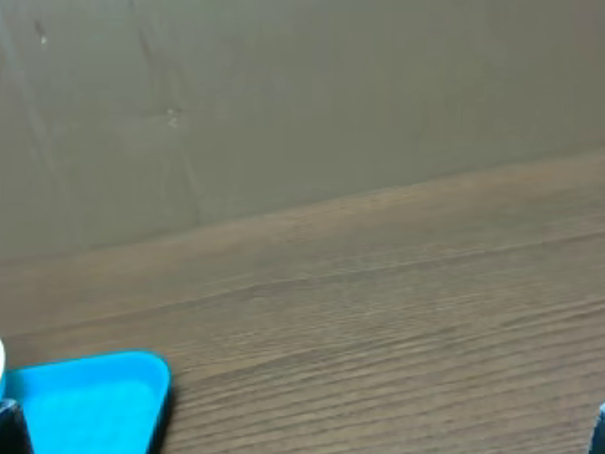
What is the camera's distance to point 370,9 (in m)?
0.56

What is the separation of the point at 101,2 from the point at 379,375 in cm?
44.1

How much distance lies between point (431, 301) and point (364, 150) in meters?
0.24

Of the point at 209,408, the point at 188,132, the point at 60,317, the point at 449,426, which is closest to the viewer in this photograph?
the point at 449,426

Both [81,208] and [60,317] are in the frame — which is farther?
[81,208]

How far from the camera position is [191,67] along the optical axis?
0.59 metres

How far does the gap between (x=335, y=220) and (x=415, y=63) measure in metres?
0.17

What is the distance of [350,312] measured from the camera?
442mm

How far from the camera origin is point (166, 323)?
0.49m

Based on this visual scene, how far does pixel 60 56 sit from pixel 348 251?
352mm

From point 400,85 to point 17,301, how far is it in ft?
1.46

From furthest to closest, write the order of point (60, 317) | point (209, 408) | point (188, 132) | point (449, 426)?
point (188, 132), point (60, 317), point (209, 408), point (449, 426)

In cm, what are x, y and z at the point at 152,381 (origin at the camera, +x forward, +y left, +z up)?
(40.7, 10.4, -10.7)

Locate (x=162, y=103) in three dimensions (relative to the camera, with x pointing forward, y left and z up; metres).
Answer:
(0.606, 0.145, 0.128)

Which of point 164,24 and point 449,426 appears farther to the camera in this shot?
point 164,24

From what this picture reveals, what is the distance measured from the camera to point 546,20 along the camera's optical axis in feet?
1.83

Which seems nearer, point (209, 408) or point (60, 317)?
point (209, 408)

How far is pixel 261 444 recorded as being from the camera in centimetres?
34.5

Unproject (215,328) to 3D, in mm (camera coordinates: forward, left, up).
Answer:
(464, 69, -80)

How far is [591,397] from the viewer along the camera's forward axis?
0.32m

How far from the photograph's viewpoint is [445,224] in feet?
1.73

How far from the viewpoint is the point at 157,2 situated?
564 mm

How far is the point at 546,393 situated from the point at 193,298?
0.987 ft
